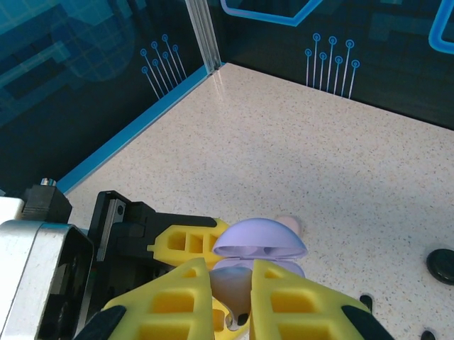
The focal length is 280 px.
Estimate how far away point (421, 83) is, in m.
0.509
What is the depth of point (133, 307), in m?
0.063
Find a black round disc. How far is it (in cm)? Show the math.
Location: (441, 265)
Endpoints: (439, 248), (439, 281)
Apparent span = 281 - 248 = 33 px
Physical span ~ 4.4 cm
Depth = focal length * physical span / apparent span = 280 * 4.4 / 33 = 37.3 cm
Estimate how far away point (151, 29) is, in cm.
68.3
